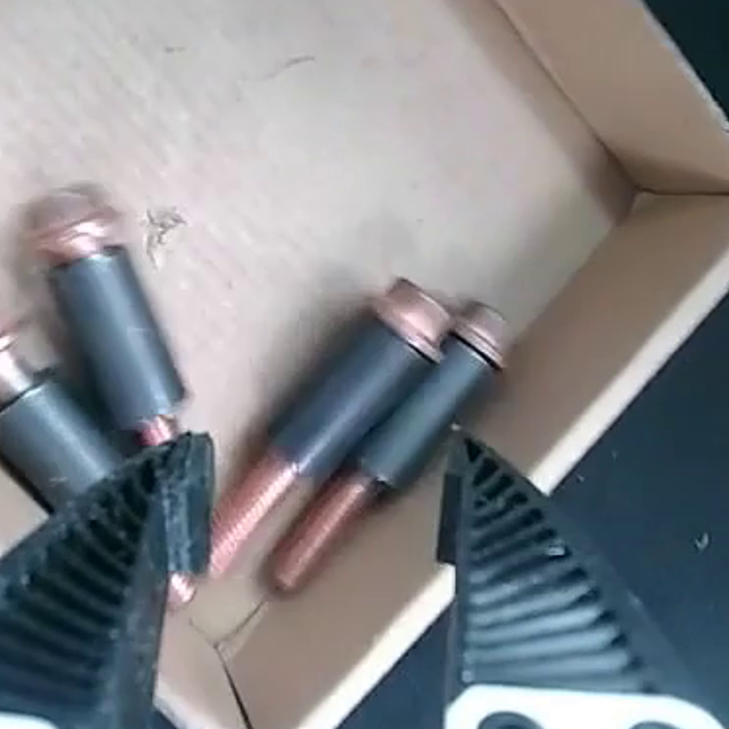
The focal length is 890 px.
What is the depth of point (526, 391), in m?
0.197
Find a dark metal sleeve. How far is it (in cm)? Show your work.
Pixel: (100, 292)
Edge pixels: (84, 259), (153, 417)
Span in pixels = sqrt((153 - 84)^2 + (417 - 259)^2) = 172 px
Real span ≈ 3.4 cm
Distance = focal length * real span / span in pixels = 890 * 3.4 / 172 = 17.6 cm
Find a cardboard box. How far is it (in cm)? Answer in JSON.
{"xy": [374, 67], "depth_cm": 19.9}
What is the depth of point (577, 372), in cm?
19.0
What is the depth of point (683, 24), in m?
0.225
